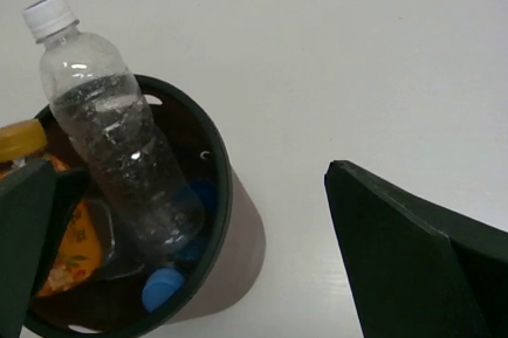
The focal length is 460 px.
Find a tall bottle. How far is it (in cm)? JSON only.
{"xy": [98, 104], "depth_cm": 31.9}
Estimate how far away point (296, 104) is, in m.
0.578
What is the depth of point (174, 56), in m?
0.663
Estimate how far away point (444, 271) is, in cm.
8.0
